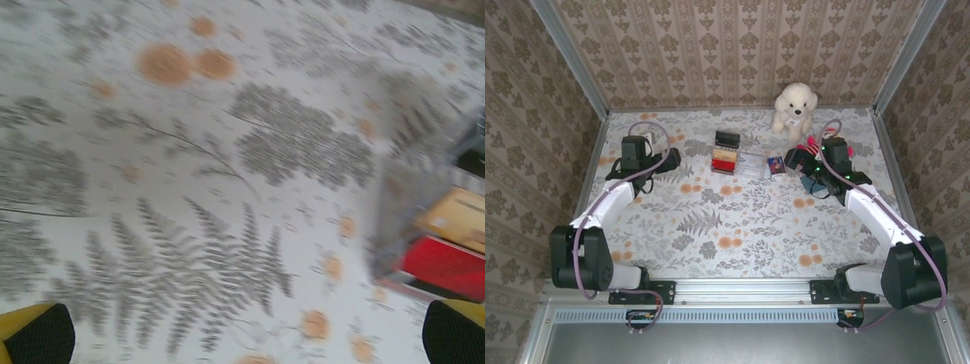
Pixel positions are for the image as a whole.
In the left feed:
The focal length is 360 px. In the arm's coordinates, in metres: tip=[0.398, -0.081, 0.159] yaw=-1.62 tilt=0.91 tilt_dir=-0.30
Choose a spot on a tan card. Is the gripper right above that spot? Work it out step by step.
Tan card: at (478, 224)
Spot straight below the gripper: (176, 334)
Gap right in the picture ≈ 0.192 m
Gap up in the picture ≈ 0.068 m
Picture right, in the arm's axes = (cos(yaw), sin(yaw)) = (cos(-1.62), sin(-1.62)) = (-0.049, -0.999)
Picture up, in the arm's axes = (-sin(yaw), cos(yaw)) = (0.999, -0.049)
Move = gap right · picture right + gap up · picture up = 0.192 · (-0.049, -0.999) + 0.068 · (0.999, -0.049) = (0.059, -0.195) m
Target = tip + move = (0.398, -0.081) + (0.059, -0.195) = (0.457, -0.276) m
Length of the move = √(0.059² + (-0.195)²) = 0.204 m
Lined up (within 0.02 m)? 0.204 ≥ 0.02, so no
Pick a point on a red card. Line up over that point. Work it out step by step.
Red card: at (459, 268)
Spot straight below the gripper: (176, 334)
Gap right in the picture ≈ 0.190 m
Gap up in the picture ≈ 0.042 m
Picture right, in the arm's axes = (cos(yaw), sin(yaw)) = (cos(-1.62), sin(-1.62)) = (-0.049, -0.999)
Picture up, in the arm's axes = (-sin(yaw), cos(yaw)) = (0.999, -0.049)
Move = gap right · picture right + gap up · picture up = 0.190 · (-0.049, -0.999) + 0.042 · (0.999, -0.049) = (0.033, -0.192) m
Target = tip + move = (0.398, -0.081) + (0.033, -0.192) = (0.431, -0.273) m
Length of the move = √(0.033² + (-0.192)²) = 0.195 m
Lined up already (within 0.02 m)? 0.195 ≥ 0.02, so no
